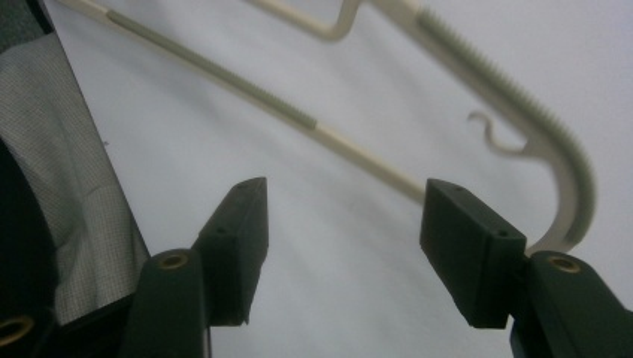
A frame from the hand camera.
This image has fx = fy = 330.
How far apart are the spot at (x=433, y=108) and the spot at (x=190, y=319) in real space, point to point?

23.3 centimeters.

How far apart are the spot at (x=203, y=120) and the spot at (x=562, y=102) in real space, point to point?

27.5 centimeters.

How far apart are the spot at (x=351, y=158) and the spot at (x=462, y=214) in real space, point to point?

14.7 centimeters.

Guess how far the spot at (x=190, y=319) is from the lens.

5.2 centimeters.

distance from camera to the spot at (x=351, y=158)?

22.7 centimeters.

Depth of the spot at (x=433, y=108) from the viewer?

24.4 centimeters.

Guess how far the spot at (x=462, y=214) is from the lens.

8.2 centimeters.

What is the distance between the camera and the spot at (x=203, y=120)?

22.6 centimeters.

